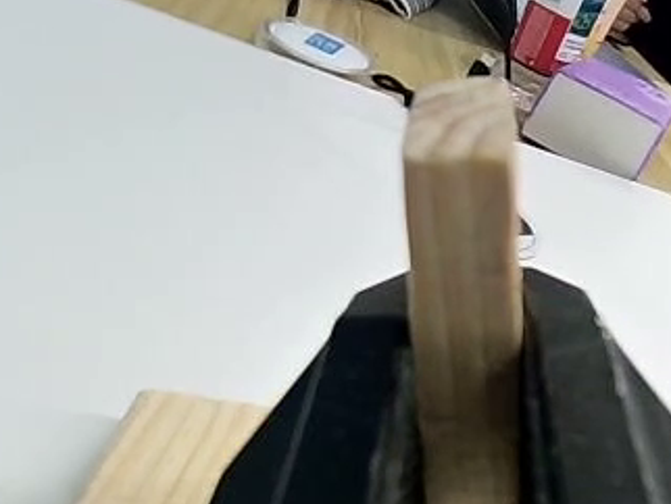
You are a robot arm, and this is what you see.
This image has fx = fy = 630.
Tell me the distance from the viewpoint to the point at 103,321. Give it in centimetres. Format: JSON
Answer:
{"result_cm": 20.6}
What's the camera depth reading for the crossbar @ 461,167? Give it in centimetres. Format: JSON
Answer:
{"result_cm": 5.9}
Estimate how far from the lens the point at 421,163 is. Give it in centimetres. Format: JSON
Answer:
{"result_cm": 6.0}
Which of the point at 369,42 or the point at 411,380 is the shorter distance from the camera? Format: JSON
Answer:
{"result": "point at 411,380"}
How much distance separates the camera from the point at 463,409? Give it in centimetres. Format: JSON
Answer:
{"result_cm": 6.8}
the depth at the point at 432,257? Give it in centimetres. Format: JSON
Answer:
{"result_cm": 6.2}
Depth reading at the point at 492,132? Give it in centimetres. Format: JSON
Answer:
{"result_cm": 6.0}
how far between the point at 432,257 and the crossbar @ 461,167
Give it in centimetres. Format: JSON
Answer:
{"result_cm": 1.0}
